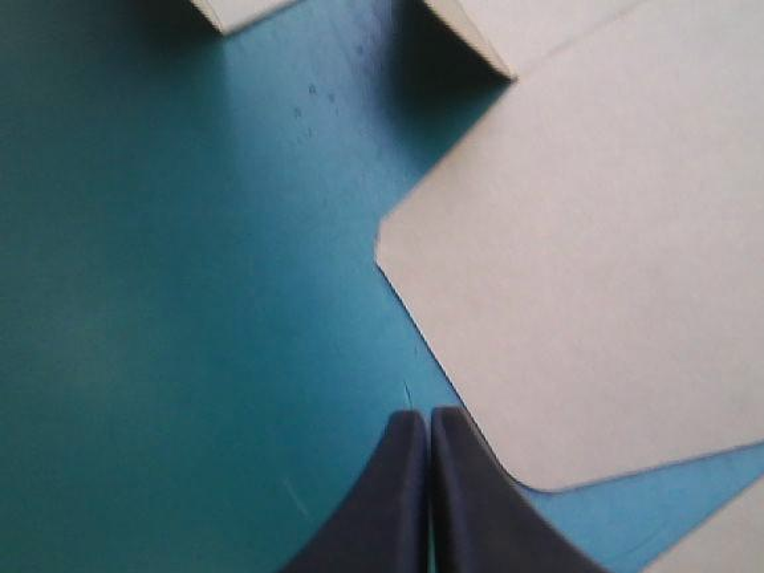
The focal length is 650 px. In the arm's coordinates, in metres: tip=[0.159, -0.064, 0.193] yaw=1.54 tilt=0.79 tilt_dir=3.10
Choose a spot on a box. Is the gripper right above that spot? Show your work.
Box: at (624, 265)
Where the gripper would land: (425, 520)
Error right in the picture ≈ 0.082 m
Error up in the picture ≈ 0.094 m
Picture right, in the arm's axes = (cos(yaw), sin(yaw)) = (cos(1.54), sin(1.54)) = (0.031, 1.000)
Picture up, in the arm's axes = (-sin(yaw), cos(yaw)) = (-1.000, 0.031)
Move = error right × picture right + error up × picture up = 0.082 × (0.031, 1.000) + 0.094 × (-1.000, 0.031) = (-0.091, 0.085) m
New position = tip + move = (0.159, -0.064) + (-0.091, 0.085) = (0.068, 0.021) m
Distance to move = √((-0.091)² + 0.085²) = 0.125 m
Lined up (within 0.02 m)? 0.125 ≥ 0.02, so no
